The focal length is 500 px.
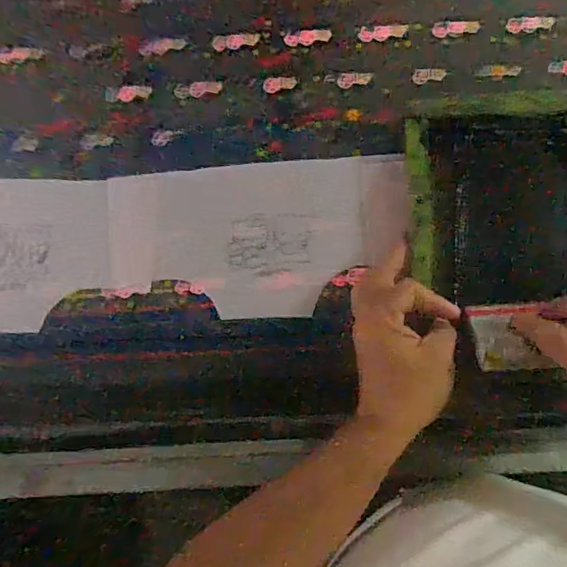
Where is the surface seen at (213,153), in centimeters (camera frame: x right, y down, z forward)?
(-6.6, -13.8, 54.2)

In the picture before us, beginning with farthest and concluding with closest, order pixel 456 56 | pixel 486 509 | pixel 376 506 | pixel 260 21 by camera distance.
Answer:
pixel 260 21 > pixel 456 56 > pixel 376 506 > pixel 486 509

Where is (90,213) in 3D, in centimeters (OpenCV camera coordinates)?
(-18.8, -7.3, 55.9)

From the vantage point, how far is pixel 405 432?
39.7 cm

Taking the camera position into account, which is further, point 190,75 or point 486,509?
point 190,75

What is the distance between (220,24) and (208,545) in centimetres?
49.2

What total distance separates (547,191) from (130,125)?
42.7 centimetres

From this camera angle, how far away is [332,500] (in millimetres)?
408

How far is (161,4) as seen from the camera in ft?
1.835

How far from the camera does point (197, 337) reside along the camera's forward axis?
1.683ft

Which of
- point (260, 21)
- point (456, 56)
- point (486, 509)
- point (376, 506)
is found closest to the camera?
point (486, 509)

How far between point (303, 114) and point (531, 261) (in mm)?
275

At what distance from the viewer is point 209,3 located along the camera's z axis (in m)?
0.545

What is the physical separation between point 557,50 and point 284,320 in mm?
392

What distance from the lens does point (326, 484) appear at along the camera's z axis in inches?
16.40

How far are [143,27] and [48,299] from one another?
0.301m

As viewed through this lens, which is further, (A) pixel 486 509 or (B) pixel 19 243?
(B) pixel 19 243

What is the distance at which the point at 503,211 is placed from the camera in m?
0.438

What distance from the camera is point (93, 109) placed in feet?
1.838

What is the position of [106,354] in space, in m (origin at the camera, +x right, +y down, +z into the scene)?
(-0.165, 0.069, 0.533)

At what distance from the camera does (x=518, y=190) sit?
435 mm

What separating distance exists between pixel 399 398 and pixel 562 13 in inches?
16.82

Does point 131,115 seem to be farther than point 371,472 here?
Yes
